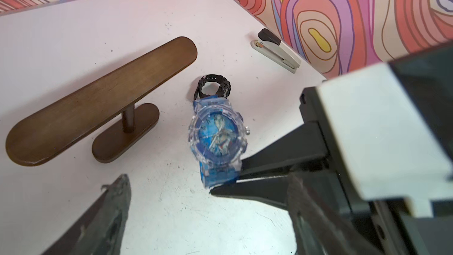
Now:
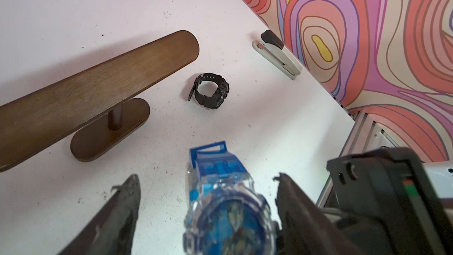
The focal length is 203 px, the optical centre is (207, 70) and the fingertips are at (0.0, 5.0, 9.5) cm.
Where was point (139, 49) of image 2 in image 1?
[143, 56]
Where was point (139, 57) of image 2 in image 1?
[144, 63]
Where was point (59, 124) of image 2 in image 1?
[83, 123]
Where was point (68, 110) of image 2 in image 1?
[90, 112]
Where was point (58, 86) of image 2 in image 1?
[79, 93]
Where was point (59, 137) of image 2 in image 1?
[85, 134]
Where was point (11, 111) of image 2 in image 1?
[44, 115]
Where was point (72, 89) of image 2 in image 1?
[91, 94]
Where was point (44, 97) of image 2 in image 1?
[69, 102]
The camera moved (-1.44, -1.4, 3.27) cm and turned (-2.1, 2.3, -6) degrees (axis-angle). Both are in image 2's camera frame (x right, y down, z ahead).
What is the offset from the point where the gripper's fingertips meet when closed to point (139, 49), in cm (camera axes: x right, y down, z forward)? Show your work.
In image 1: (143, 56)
Lens distortion: small
Without the rotation = (143, 56) rotated by (2.1, -2.3, 6) degrees = (136, 41)
Parallax in y = 41 − 49 = -8 px, too small to triangulate
Depth ≈ 24.5 cm
Right of the camera = (x − centre x) × depth ÷ focal length = (139 − 207) × 24.5 ÷ 203 = -8.2 cm
Down from the camera = (y − centre y) × depth ÷ focal length = (49 − 70) × 24.5 ÷ 203 = -2.5 cm
Offset = (right, down, depth) − fingertips = (-8.2, -2.5, 24.5) − (0.0, 5.0, 9.5) = (-8.2, -7.5, 15.0) cm
Between the fingers? no
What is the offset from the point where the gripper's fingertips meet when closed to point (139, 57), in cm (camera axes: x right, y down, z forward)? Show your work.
In image 1: (144, 63)
Lens distortion: small
Without the rotation = (144, 63) rotated by (2.1, -2.3, 6) degrees = (136, 48)
Parallax in y = 48 − 57 = -9 px, too small to triangulate
Depth ≈ 24.1 cm
Right of the camera = (x − centre x) × depth ÷ focal length = (139 − 207) × 24.1 ÷ 203 = -8.1 cm
Down from the camera = (y − centre y) × depth ÷ focal length = (57 − 70) × 24.1 ÷ 203 = -1.5 cm
Offset = (right, down, depth) − fingertips = (-8.1, -1.5, 24.1) − (0.0, 5.0, 9.5) = (-8.1, -6.5, 14.6) cm
Between the fingers? no
